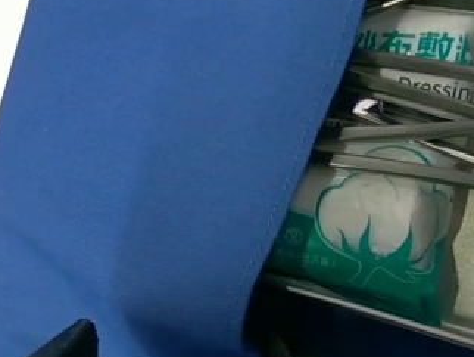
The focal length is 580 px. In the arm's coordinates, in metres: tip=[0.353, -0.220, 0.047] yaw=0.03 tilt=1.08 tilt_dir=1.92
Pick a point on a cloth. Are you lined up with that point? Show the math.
Cloth: pixel (189, 33)
Spot straight below the gripper: (181, 333)
Error right in the picture ≈ 0.004 m
Error up in the picture ≈ 0.080 m
Picture right, in the arm's axes = (cos(yaw), sin(yaw)) = (cos(0.03), sin(0.03)) = (1.000, 0.030)
Picture up, in the arm's axes = (-sin(yaw), cos(yaw)) = (-0.030, 1.000)
Move = error right * picture right + error up * picture up = 0.004 * (1.000, 0.030) + 0.080 * (-0.030, 1.000) = (0.002, 0.080) m
New position = tip + move = (0.353, -0.220) + (0.002, 0.080) = (0.355, -0.140) m
Length of the move = sqrt(0.002^2 + 0.080^2) = 0.080 m
Lined up (within 0.02 m)? 0.080 >= 0.02, so no
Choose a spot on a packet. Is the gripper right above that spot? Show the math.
Packet: pixel (365, 235)
Spot straight below the gripper: (181, 333)
Error right in the picture ≈ 0.048 m
Error up in the picture ≈ 0.023 m
Picture right, in the arm's axes = (cos(yaw), sin(yaw)) = (cos(0.03), sin(0.03)) = (1.000, 0.030)
Picture up, in the arm's axes = (-sin(yaw), cos(yaw)) = (-0.030, 1.000)
Move = error right * picture right + error up * picture up = 0.048 * (1.000, 0.030) + 0.023 * (-0.030, 1.000) = (0.047, 0.024) m
New position = tip + move = (0.353, -0.220) + (0.047, 0.024) = (0.400, -0.196) m
Length of the move = sqrt(0.047^2 + 0.024^2) = 0.053 m
Lined up (within 0.02 m)? 0.053 >= 0.02, so no
